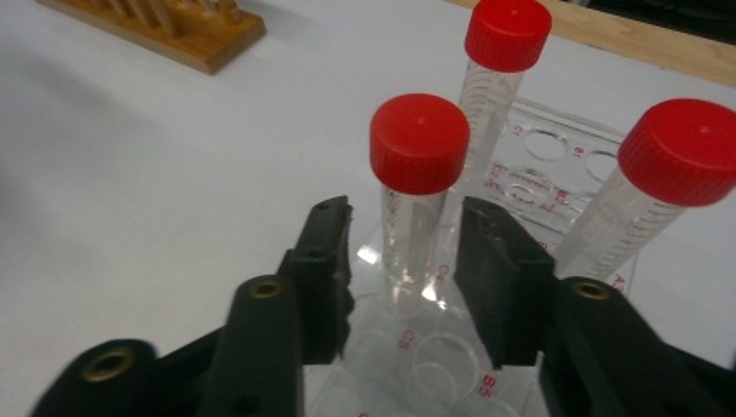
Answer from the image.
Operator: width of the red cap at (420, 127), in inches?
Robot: 0.6 in
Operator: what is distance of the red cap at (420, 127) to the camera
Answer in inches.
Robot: 2.4 in
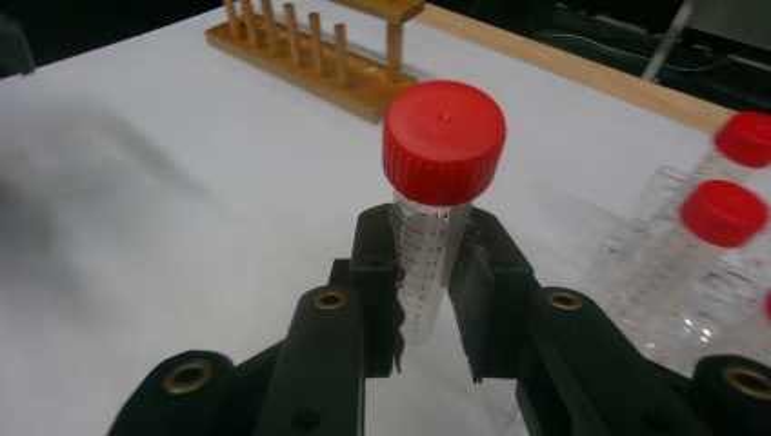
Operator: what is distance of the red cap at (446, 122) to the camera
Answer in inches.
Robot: 2.4 in
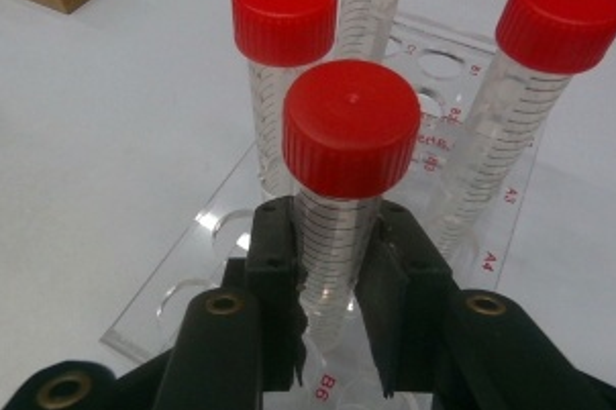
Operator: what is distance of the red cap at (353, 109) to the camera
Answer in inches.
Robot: 2.2 in
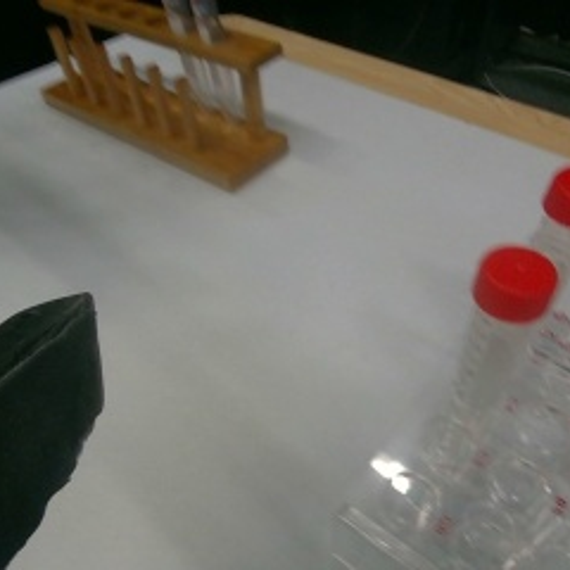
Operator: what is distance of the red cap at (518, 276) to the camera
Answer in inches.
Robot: 5.3 in
